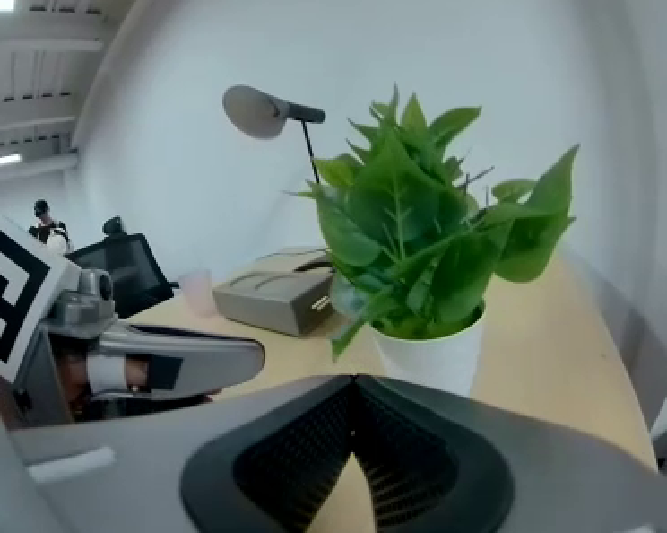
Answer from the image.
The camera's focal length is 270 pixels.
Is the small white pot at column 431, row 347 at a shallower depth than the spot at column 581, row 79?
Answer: yes
